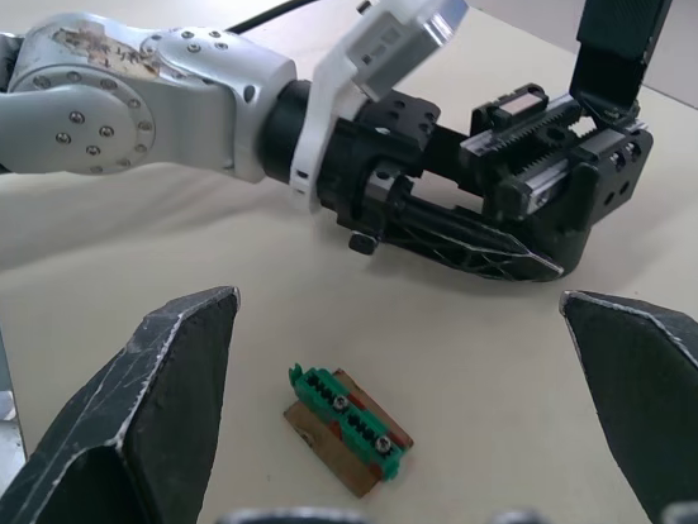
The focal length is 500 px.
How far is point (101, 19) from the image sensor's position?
0.207 metres

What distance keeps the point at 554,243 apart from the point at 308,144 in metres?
0.107

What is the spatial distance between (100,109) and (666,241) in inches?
10.15

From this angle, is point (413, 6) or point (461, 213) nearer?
point (413, 6)

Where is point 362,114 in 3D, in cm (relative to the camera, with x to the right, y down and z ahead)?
(0.6, -6.1, 20.3)

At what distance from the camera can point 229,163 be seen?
22.7 centimetres

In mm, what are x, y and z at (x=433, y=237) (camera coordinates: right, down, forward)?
(36, -10, 205)

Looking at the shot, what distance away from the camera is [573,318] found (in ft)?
0.324

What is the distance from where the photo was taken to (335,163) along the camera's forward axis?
20.3 centimetres

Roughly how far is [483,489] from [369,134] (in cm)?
13.8

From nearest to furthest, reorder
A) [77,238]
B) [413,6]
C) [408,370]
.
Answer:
[413,6]
[408,370]
[77,238]

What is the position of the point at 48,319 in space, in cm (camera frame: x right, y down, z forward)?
(-13.5, 2.6, 22.8)

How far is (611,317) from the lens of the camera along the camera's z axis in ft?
0.279

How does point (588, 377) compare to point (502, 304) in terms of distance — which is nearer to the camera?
point (588, 377)

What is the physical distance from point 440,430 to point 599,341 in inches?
4.14

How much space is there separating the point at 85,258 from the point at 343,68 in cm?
16.4

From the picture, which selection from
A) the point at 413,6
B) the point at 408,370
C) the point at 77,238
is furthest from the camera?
the point at 77,238

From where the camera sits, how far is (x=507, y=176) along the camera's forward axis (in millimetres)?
182

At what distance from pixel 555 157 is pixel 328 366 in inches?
4.69

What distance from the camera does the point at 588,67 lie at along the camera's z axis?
0.188 metres

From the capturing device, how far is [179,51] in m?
0.205

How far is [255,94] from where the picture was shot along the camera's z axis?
0.204 m

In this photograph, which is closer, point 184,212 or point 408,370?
point 408,370
